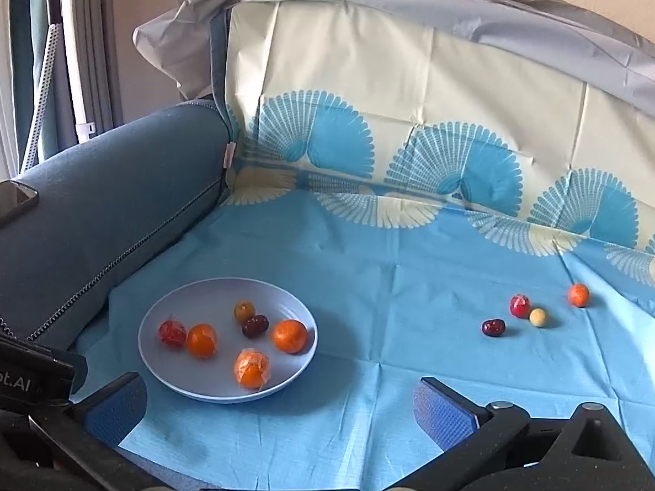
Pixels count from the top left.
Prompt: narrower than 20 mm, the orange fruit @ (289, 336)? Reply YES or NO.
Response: NO

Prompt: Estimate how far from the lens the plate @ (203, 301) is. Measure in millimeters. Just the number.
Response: 507

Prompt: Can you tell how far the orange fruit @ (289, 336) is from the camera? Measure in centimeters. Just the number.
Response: 44.3

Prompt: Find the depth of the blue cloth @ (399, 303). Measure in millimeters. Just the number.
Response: 537

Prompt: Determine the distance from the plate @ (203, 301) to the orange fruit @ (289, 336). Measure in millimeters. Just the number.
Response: 129

